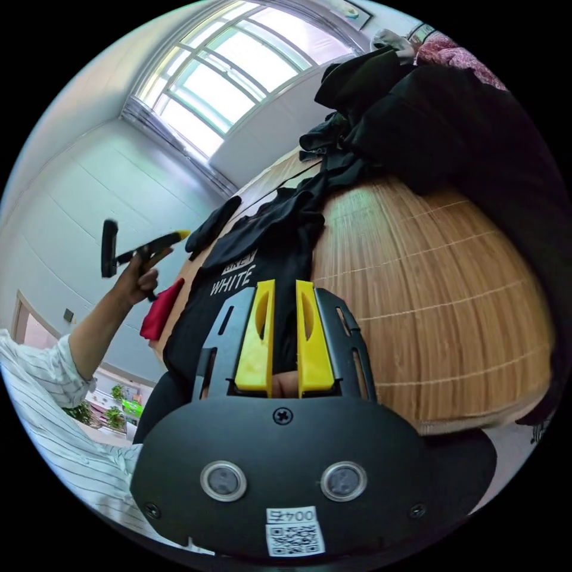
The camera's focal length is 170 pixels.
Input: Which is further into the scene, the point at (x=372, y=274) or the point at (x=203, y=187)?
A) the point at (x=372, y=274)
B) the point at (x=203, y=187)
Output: B
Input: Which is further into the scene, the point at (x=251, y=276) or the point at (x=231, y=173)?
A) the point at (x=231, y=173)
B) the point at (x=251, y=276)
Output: A
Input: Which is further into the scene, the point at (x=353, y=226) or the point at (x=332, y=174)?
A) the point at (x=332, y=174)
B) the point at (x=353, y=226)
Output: A
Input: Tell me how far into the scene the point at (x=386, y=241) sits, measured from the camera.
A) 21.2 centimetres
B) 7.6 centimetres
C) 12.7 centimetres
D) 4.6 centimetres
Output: A
